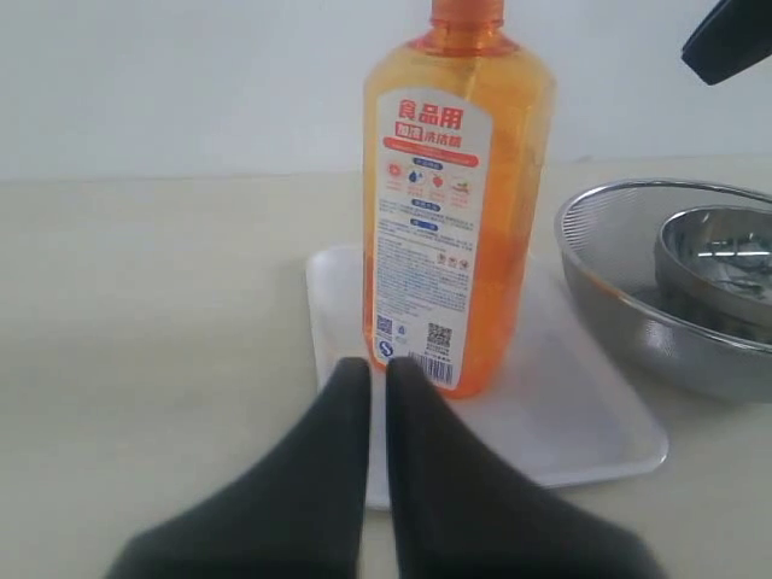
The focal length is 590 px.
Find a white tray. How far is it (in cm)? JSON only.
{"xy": [561, 415], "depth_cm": 37.3}
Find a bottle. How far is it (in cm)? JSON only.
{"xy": [460, 99], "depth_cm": 28.3}
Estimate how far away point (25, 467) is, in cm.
33.3
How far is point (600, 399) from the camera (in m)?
0.39
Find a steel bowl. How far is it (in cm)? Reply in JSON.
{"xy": [607, 228], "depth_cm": 48.1}
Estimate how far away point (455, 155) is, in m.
0.30
